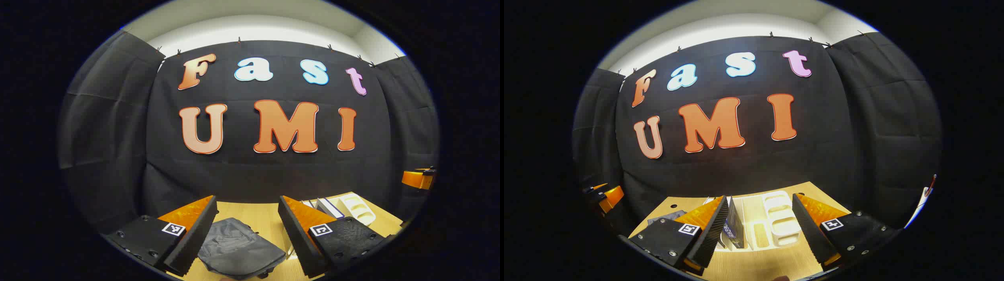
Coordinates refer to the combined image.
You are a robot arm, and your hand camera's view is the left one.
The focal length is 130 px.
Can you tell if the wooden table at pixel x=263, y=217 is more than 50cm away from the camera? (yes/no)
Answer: Yes
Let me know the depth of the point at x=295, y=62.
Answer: 65.8cm
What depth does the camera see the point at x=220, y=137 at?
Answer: 72.4cm
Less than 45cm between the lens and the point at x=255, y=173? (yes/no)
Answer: No
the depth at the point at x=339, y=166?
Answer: 69.6cm
